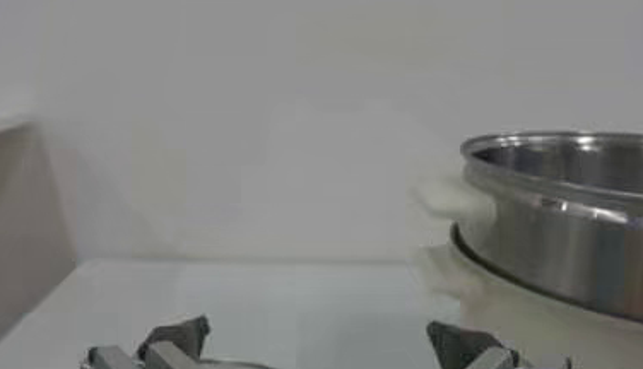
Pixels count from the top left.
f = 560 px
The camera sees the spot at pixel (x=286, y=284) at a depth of 28 in.
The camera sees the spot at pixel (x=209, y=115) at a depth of 29 in.
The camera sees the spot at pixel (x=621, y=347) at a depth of 13 in.
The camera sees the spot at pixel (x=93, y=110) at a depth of 29 in.
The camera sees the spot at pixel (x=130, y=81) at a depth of 28 in.
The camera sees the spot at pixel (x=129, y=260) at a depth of 30 in.
